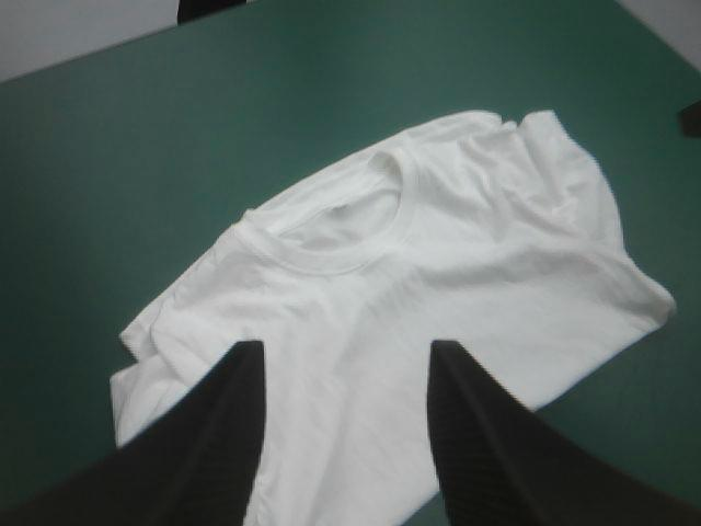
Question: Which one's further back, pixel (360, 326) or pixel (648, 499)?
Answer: pixel (360, 326)

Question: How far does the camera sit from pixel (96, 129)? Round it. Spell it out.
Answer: twenty-two inches

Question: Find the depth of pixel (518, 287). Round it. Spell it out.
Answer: twenty inches

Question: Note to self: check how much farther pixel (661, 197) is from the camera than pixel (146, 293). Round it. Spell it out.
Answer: five inches

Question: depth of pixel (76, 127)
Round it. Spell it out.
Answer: twenty-two inches

